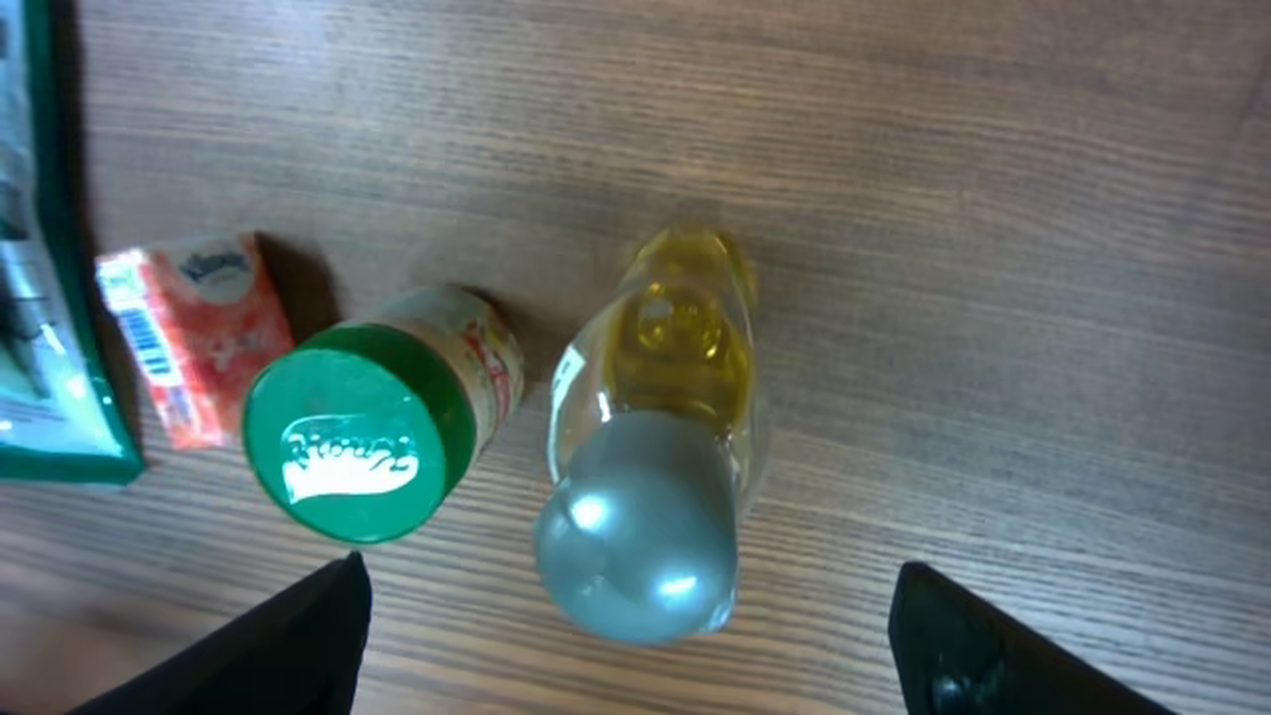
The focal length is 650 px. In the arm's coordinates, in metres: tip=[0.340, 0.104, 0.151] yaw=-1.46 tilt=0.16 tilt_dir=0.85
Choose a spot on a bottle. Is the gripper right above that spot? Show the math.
Bottle: at (656, 457)
Spot straight below the gripper: (628, 590)
Gap right in the picture ≈ 0.003 m
Gap up in the picture ≈ 0.017 m
Picture right, in the arm's axes = (cos(yaw), sin(yaw)) = (cos(-1.46), sin(-1.46)) = (0.111, -0.994)
Picture up, in the arm's axes = (-sin(yaw), cos(yaw)) = (0.994, 0.111)
Move = gap right × picture right + gap up × picture up = 0.003 × (0.111, -0.994) + 0.017 × (0.994, 0.111) = (0.017, -0.001) m
New position = tip + move = (0.340, 0.104) + (0.017, -0.001) = (0.357, 0.103) m
Distance to move = √(0.017² + (-0.001)²) = 0.017 m
Lined up (within 0.02 m)? 0.017 < 0.02, so yes
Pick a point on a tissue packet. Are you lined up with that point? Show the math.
Tissue packet: at (199, 326)
Spot straight below the gripper: (628, 590)
Gap right in the picture ≈ -0.168 m
Gap up in the picture ≈ 0.001 m
Picture right, in the arm's axes = (cos(yaw), sin(yaw)) = (cos(-1.46), sin(-1.46)) = (0.111, -0.994)
Picture up, in the arm's axes = (-sin(yaw), cos(yaw)) = (0.994, 0.111)
Move = gap right × picture right + gap up × picture up = -0.168 × (0.111, -0.994) + 0.001 × (0.994, 0.111) = (-0.018, 0.167) m
New position = tip + move = (0.340, 0.104) + (-0.018, 0.167) = (0.322, 0.271) m
Distance to move = √((-0.018)² + 0.167²) = 0.168 m
Lined up (within 0.02 m)? 0.168 ≥ 0.02, so no
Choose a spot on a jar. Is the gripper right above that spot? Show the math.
Jar: at (368, 437)
Spot straight below the gripper: (628, 590)
Gap right in the picture ≈ -0.086 m
Gap up in the picture ≈ -0.019 m, ignoring height (the point only appears above the landing spot because of the viewpoint)
Picture right, in the arm's axes = (cos(yaw), sin(yaw)) = (cos(-1.46), sin(-1.46)) = (0.111, -0.994)
Picture up, in the arm's axes = (-sin(yaw), cos(yaw)) = (0.994, 0.111)
Move = gap right × picture right + gap up × picture up = -0.086 × (0.111, -0.994) + (-0.019) × (0.994, 0.111) = (-0.028, 0.083) m
New position = tip + move = (0.340, 0.104) + (-0.028, 0.083) = (0.312, 0.187) m
Distance to move = √((-0.028)² + 0.083²) = 0.088 m
Lined up (within 0.02 m)? 0.088 ≥ 0.02, so no
